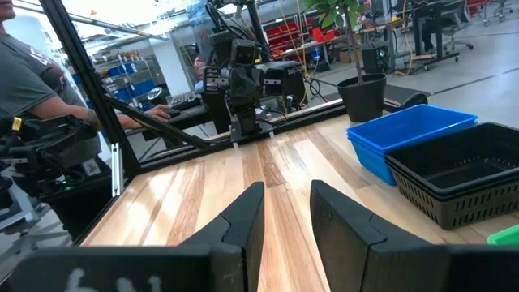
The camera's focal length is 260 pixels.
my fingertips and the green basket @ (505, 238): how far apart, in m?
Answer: around 0.23 metres
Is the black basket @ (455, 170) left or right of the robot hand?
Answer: right
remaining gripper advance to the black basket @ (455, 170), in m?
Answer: around 0.25 metres
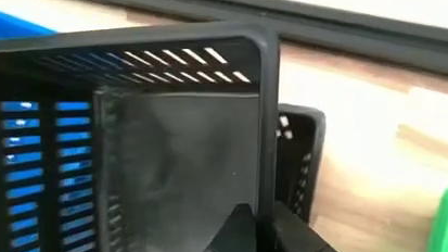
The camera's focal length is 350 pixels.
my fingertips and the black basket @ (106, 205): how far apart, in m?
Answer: around 0.09 metres
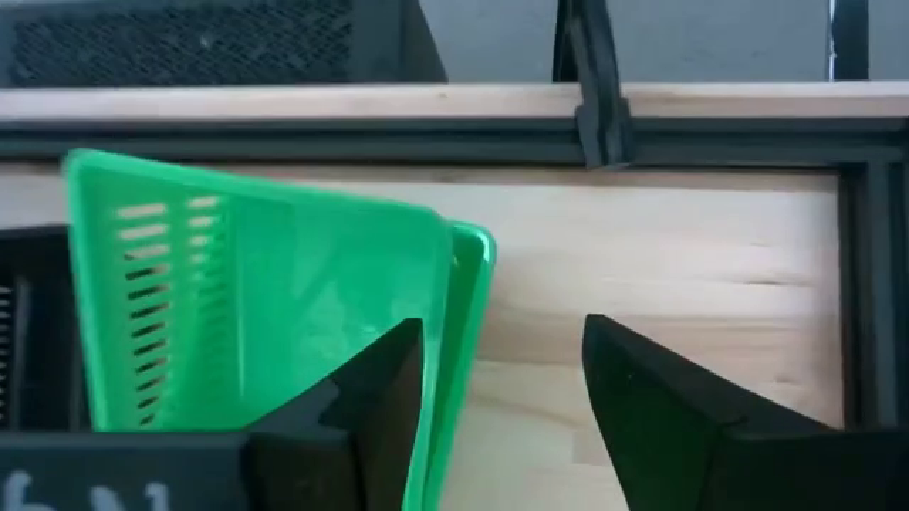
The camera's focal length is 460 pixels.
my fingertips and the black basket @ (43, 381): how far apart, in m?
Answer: around 0.30 metres
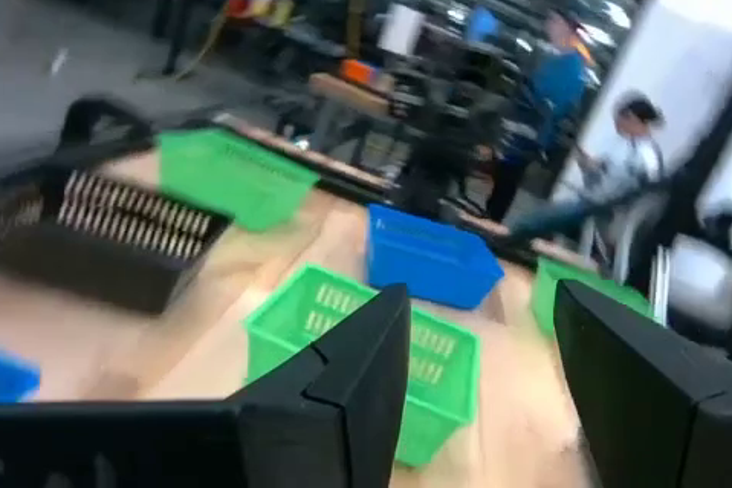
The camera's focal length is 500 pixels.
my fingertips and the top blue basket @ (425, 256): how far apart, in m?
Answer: around 0.42 metres
